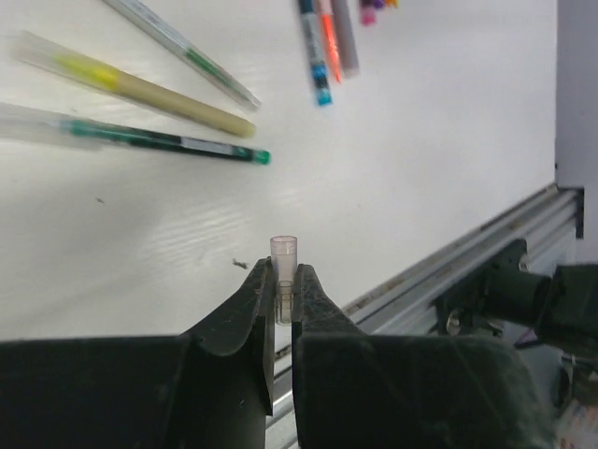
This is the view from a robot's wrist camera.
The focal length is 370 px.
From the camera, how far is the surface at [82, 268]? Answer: 18.5 centimeters from the camera.
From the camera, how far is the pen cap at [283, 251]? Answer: 14.3 centimeters from the camera.
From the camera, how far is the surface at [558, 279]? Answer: 37.5 centimeters from the camera.
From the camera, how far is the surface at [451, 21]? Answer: 34.9 centimeters from the camera.
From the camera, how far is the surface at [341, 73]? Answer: 27.2 centimeters from the camera.
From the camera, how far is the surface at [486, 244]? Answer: 44.3 centimeters from the camera.
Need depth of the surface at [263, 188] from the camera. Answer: About 24.4 centimeters.
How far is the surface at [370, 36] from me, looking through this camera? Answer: The depth is 28.6 centimeters.
